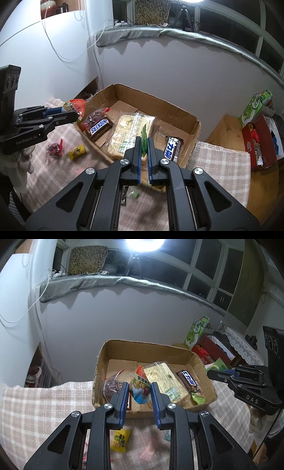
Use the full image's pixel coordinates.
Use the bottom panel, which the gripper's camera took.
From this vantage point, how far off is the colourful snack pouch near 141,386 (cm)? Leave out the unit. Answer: 10.6
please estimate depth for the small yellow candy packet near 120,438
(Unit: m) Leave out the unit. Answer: 0.151
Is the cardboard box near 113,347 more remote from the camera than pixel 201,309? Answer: no
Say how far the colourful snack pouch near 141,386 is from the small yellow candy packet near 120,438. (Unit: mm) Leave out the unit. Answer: 128
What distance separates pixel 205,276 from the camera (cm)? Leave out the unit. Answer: 119.1
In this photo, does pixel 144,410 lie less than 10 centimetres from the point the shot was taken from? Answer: no
